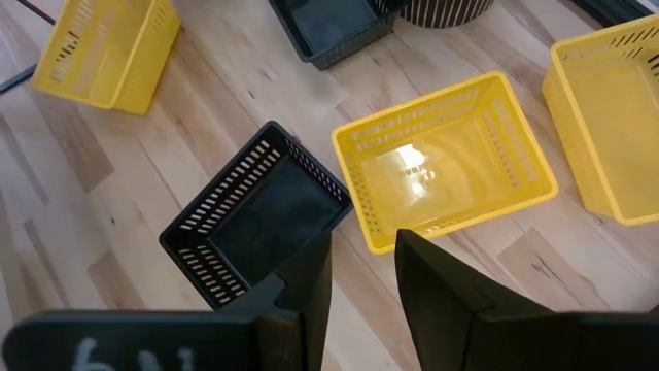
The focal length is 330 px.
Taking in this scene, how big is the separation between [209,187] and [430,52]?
26.2cm

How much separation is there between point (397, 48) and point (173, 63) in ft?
0.880

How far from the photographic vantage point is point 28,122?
1.406ft

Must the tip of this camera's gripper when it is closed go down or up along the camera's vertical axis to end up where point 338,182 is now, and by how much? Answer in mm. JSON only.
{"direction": "up", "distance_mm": 23}

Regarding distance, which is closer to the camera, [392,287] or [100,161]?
[392,287]

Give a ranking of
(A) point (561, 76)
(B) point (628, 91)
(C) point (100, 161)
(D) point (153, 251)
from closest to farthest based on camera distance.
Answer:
(A) point (561, 76)
(B) point (628, 91)
(D) point (153, 251)
(C) point (100, 161)

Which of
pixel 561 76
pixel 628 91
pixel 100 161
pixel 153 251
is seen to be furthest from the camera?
pixel 100 161

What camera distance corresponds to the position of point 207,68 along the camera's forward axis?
39.4cm

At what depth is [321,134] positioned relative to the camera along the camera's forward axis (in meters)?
0.355

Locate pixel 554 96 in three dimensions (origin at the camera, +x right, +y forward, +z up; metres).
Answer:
(0.196, 0.295, 0.082)

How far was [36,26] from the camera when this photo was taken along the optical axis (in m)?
0.456

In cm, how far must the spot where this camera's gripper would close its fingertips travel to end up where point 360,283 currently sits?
22.5

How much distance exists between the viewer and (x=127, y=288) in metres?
0.363

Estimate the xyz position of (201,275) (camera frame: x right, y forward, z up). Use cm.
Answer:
(-12.1, 30.2, -7.9)

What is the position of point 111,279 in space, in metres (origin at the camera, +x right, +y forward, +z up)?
(-0.247, 0.368, -0.102)

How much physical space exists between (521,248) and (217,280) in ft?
0.927

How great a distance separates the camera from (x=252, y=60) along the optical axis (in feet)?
1.264

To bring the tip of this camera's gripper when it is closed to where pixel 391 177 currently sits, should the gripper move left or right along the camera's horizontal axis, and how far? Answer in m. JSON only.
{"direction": "right", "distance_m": 0.047}

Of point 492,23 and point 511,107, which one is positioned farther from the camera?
point 492,23

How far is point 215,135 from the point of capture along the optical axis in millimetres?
377

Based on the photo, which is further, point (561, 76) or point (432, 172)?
point (432, 172)

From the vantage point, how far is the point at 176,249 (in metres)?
0.308

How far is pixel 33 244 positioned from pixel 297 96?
360 mm

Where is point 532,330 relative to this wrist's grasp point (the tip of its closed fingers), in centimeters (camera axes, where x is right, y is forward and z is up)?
(1.5, -6.6, 0.0)

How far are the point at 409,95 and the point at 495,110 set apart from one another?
0.284ft

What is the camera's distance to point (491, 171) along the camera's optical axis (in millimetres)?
319

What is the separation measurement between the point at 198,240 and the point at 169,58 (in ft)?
0.758
